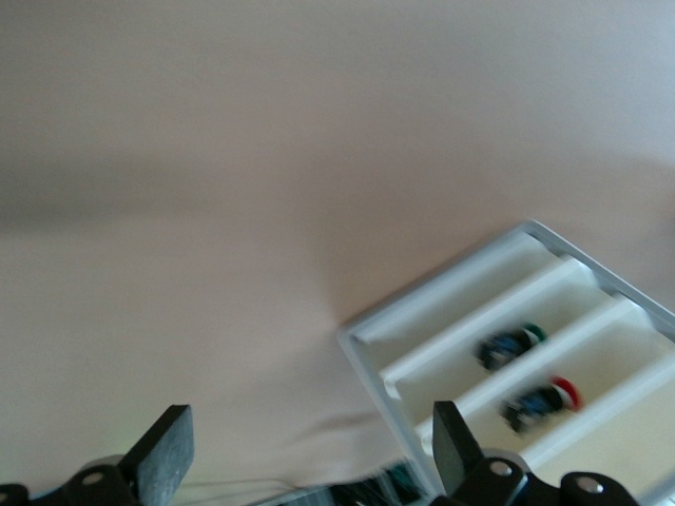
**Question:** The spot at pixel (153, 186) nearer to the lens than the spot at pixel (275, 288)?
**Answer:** Yes.

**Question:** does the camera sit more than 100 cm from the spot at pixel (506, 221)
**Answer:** No.

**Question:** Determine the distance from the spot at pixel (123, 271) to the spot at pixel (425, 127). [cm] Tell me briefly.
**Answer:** Approximately 28.7 cm.

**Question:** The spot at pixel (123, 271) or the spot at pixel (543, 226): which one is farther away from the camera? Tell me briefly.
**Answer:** The spot at pixel (543, 226) sits farther back.

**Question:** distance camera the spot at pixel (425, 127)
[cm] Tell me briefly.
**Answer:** Maybe 36.8 cm.

